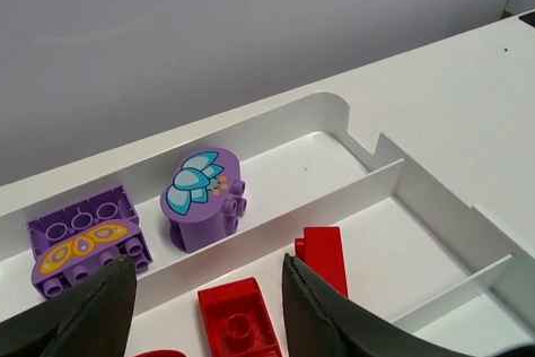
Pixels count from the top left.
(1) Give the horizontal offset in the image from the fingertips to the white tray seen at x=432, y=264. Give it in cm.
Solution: 12.4 right
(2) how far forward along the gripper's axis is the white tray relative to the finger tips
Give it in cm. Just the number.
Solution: 5.7
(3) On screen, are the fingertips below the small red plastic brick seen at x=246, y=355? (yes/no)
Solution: no
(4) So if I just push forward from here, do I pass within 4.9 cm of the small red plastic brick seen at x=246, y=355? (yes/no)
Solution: no
